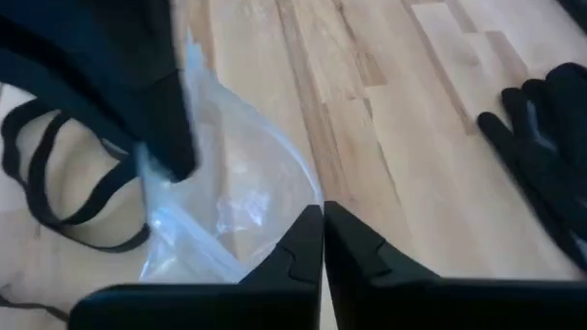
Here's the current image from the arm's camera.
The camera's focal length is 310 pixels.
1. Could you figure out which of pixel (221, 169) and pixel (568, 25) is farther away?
Pixel (568, 25).
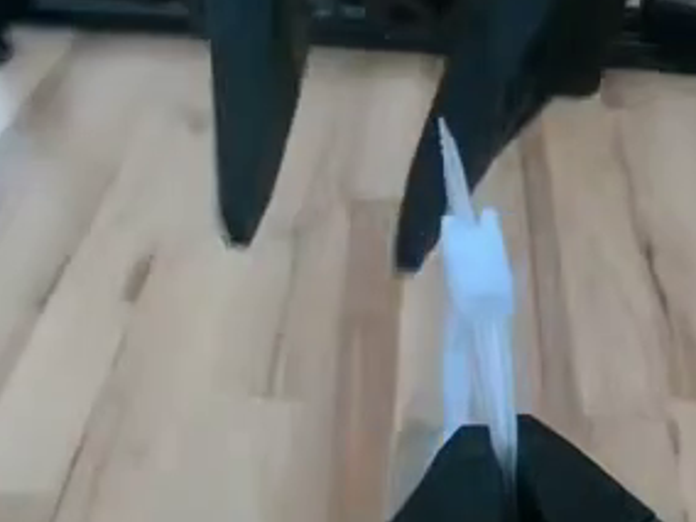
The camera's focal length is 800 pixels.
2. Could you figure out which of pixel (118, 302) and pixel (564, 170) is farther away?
Pixel (564, 170).
